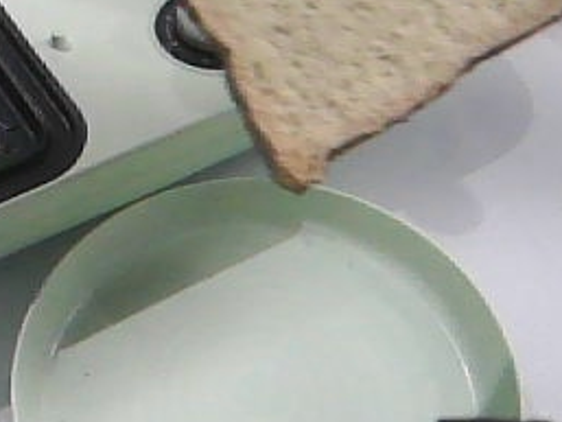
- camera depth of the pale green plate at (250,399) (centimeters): 39.9
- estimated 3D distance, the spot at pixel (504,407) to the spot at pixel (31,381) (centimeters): 17.2
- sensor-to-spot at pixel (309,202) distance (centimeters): 44.5
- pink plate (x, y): pink plate not found
